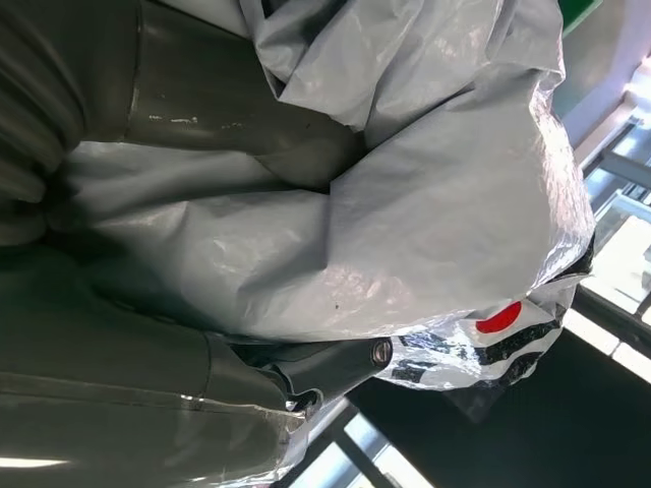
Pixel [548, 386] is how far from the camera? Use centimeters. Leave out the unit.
29.1
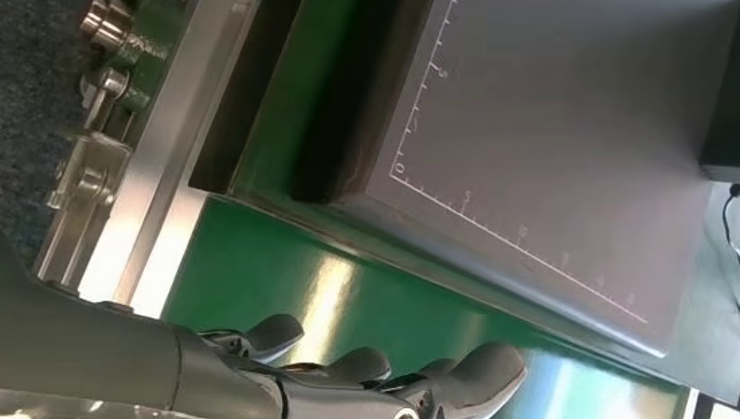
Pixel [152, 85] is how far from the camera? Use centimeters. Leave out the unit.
26.2
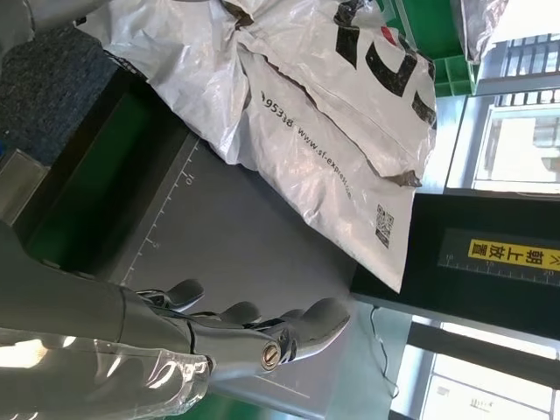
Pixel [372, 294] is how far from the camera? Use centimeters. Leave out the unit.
45.4
